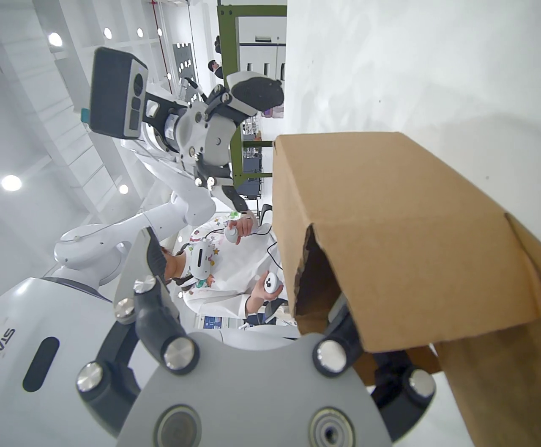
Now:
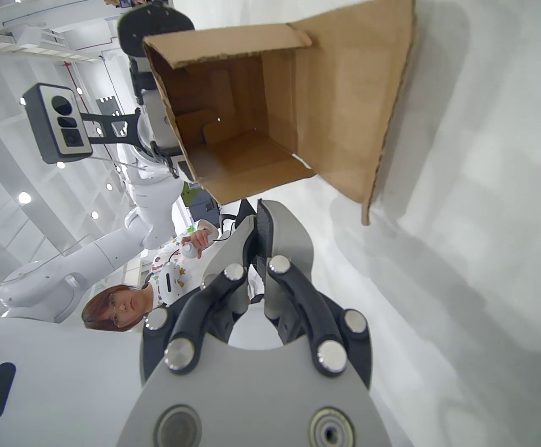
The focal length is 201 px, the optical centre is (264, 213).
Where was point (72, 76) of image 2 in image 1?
[156, 15]
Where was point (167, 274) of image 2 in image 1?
[201, 249]
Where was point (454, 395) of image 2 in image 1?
out of view
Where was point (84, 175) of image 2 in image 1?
hidden
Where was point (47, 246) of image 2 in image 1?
[103, 173]
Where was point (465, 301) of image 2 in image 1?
out of view
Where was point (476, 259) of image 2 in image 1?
out of view
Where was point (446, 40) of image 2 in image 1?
out of view
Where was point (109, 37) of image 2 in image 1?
out of view
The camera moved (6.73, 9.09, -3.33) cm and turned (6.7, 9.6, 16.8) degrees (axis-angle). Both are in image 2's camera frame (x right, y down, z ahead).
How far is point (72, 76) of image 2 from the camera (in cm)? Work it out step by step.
Same point in image 1: (156, 15)
Lens distortion: too large to triangulate
Depth ≈ 521.1 cm
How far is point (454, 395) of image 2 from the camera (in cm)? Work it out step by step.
Same point in image 1: out of view, so can't triangulate
Depth ≈ 8.3 cm
